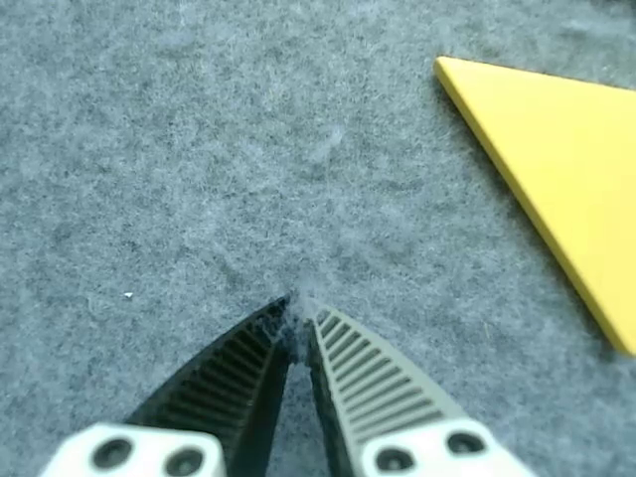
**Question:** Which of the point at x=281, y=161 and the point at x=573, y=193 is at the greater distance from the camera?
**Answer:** The point at x=281, y=161.

